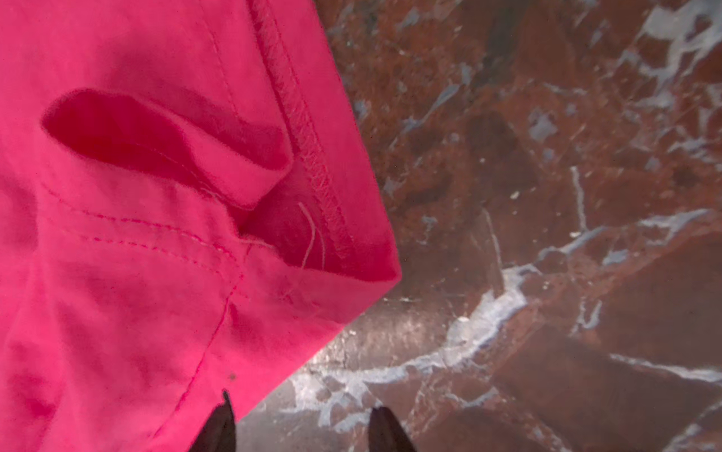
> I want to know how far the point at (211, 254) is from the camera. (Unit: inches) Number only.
4.3
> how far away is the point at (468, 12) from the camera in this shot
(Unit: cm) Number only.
11.2
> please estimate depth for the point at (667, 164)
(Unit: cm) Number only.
13.4
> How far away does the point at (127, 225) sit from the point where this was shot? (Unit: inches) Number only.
3.8
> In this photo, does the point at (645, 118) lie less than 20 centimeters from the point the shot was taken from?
Yep.
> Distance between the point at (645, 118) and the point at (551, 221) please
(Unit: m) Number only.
0.038
